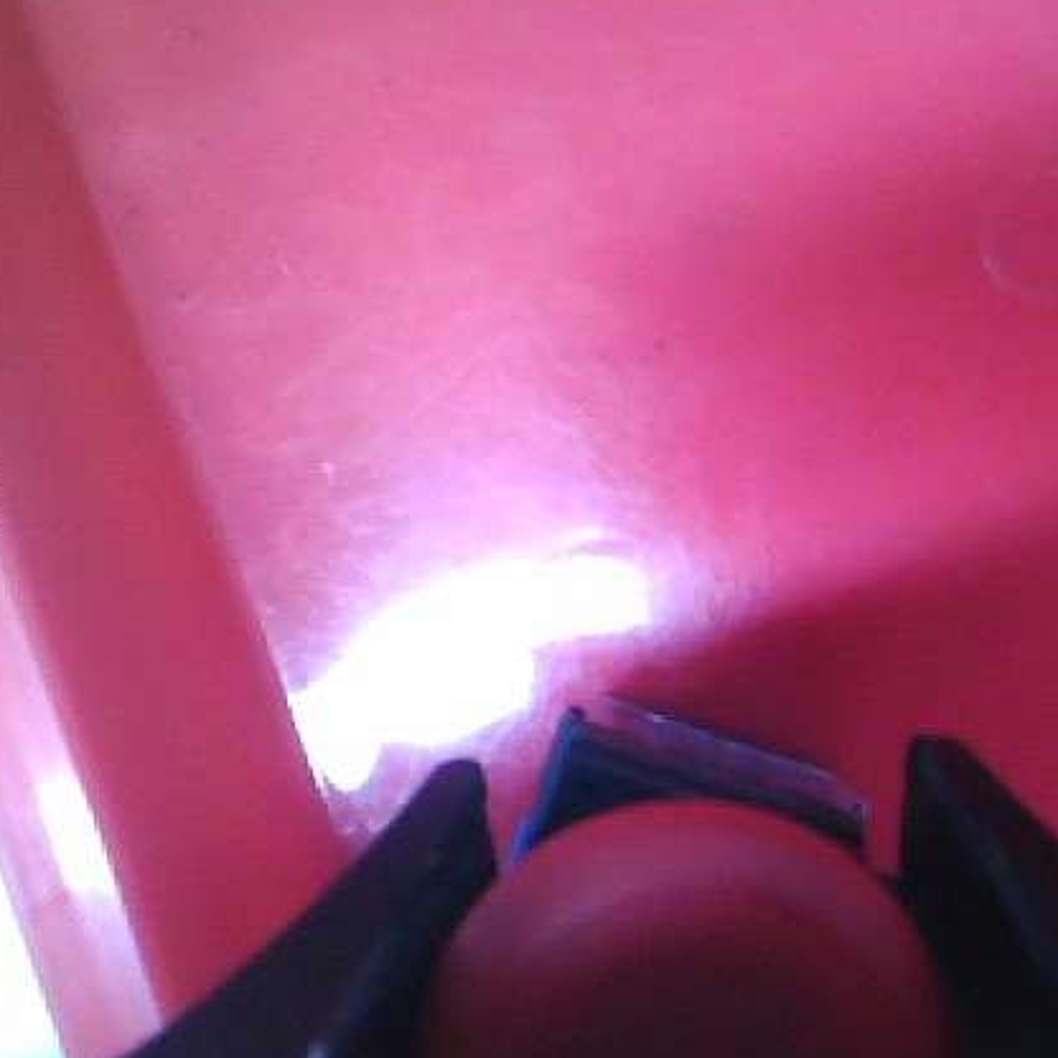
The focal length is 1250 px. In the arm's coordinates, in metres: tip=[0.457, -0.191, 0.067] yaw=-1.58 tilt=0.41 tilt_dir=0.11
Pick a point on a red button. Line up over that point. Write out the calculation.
Red button: at (690, 970)
Where the gripper would land: (718, 853)
Gap right in the picture ≈ 0.000 m
Gap up in the picture ≈ 0.000 m
Picture right, in the arm's axes = (cos(yaw), sin(yaw)) = (cos(-1.58), sin(-1.58)) = (-0.009, -1.000)
Picture up, in the arm's axes = (-sin(yaw), cos(yaw)) = (1.000, -0.009)
Move = gap right * picture right + gap up * picture up = 0.000 * (-0.009, -1.000) + 0.000 * (1.000, -0.009) = (0.000, 0.000) m
Target = tip + move = (0.457, -0.191) + (0.000, 0.000) = (0.457, -0.191) m
Distance to move = sqrt(0.000^2 + 0.000^2) = 0.000 m
Lined up before moving (within 0.02 m)? 0.000 < 0.02, so yes
